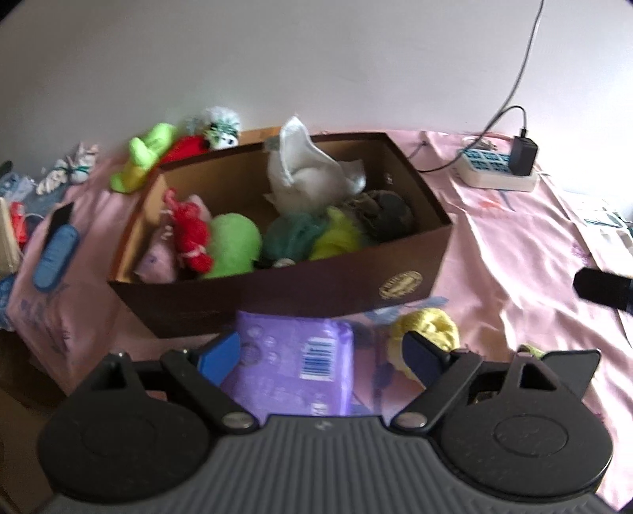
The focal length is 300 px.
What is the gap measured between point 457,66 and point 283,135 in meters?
0.463

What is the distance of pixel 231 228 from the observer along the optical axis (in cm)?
30.1

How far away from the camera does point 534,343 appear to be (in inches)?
10.42

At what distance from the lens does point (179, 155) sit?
0.487 m

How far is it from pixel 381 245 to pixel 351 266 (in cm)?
2.9

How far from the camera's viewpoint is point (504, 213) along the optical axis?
1.340 ft

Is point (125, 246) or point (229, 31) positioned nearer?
point (125, 246)

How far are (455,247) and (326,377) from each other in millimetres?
258

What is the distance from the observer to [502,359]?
26.0 centimetres

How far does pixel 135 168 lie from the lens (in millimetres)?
473

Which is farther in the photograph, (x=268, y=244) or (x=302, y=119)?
(x=302, y=119)

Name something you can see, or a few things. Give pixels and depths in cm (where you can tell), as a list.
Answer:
- blue case (55, 253)
- power strip (499, 170): 44.5 cm
- green plush toy (146, 154): 47.3 cm
- red yarn doll (190, 237): 26.0 cm
- white cloth toy (305, 174): 36.4 cm
- yellow yarn ball (427, 328)

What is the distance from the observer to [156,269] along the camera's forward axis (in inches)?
9.65

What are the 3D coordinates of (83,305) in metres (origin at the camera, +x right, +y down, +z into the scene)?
(-0.371, 0.066, 0.333)

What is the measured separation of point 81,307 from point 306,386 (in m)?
0.380

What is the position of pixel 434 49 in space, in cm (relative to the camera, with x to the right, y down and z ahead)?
(22.6, -44.5, 46.5)

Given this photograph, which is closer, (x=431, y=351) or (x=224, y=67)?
(x=431, y=351)

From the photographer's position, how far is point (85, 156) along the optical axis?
0.552 meters
